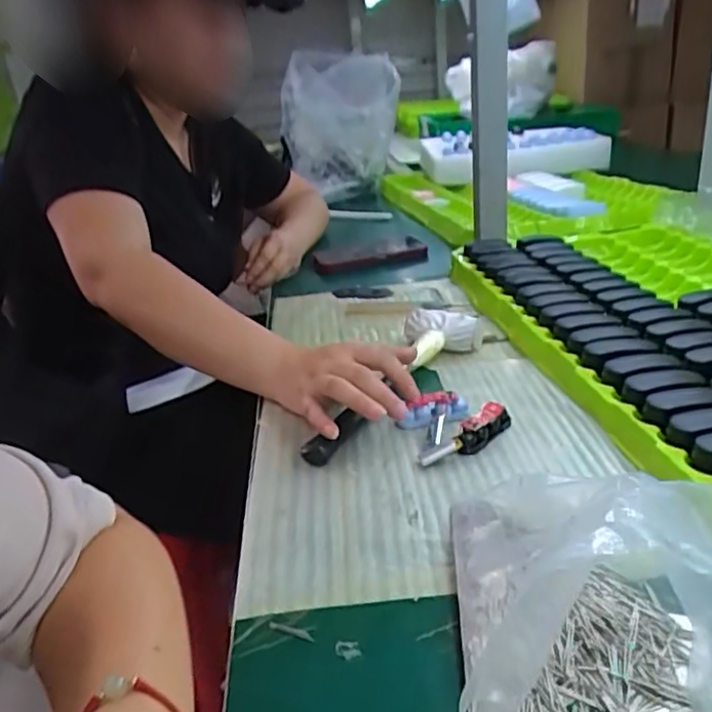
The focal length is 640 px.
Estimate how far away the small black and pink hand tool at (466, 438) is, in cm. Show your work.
Edges: (423, 467), (502, 405)
True size across the view ≈ 8.0 cm
Size in the image = sqrt((502 - 423)^2 + (467 - 405)^2) = 100 px
Depth = focal length * true size / size in the image = 640 * 8.0 / 100 = 51.2 cm
